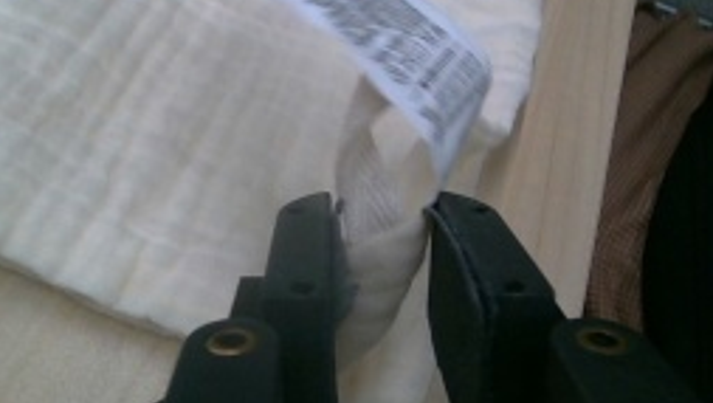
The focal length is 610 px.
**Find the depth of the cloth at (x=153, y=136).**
14.9 cm

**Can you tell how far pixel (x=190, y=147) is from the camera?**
15.0 cm

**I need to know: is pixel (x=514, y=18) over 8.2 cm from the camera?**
yep

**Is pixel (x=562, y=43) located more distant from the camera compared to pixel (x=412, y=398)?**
yep

